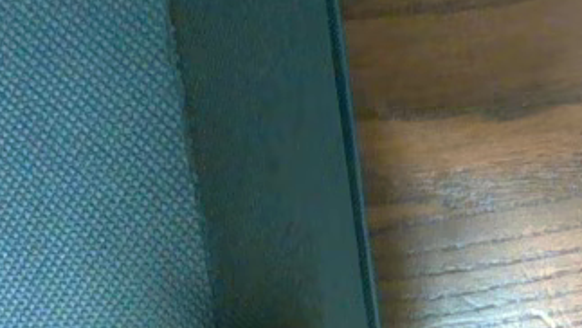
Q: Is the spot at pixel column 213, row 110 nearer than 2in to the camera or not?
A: No
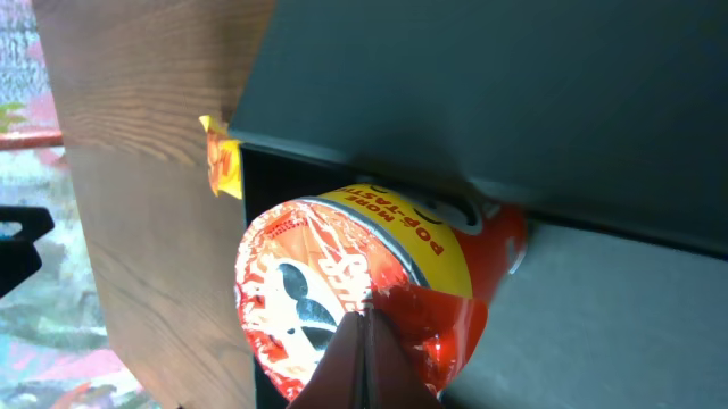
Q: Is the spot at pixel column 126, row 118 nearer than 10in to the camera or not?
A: No
